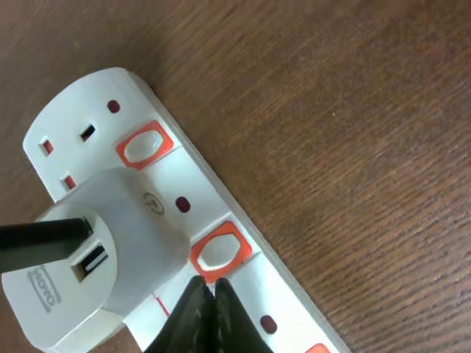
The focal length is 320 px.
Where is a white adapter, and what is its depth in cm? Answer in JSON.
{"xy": [73, 295], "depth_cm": 10.3}
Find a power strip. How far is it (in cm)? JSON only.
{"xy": [105, 127], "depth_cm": 14.4}
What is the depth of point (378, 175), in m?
0.13
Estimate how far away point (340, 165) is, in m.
0.13
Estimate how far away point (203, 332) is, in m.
0.07
